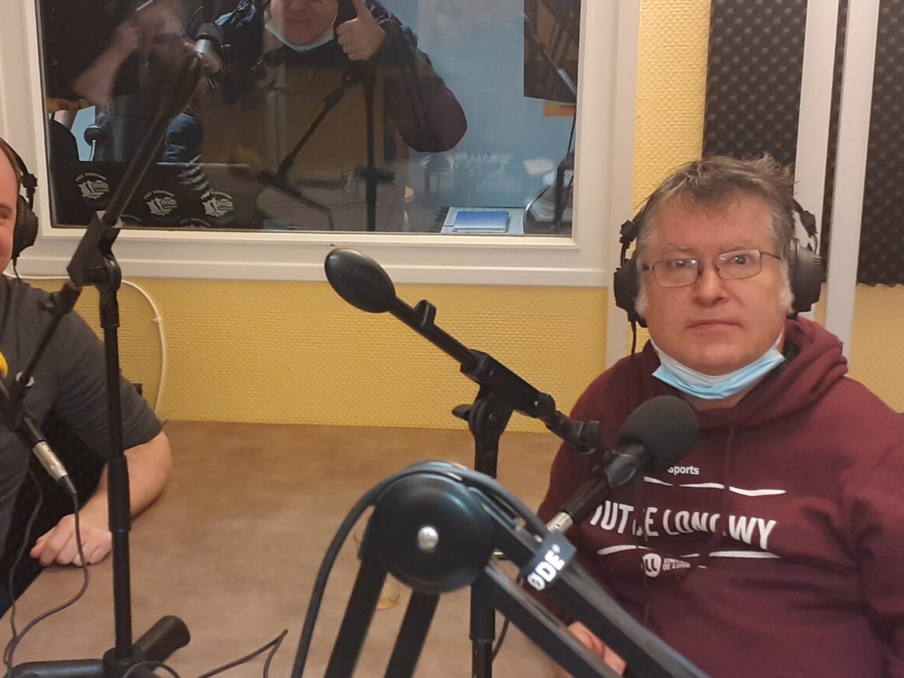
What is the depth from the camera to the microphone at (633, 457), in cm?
151.0
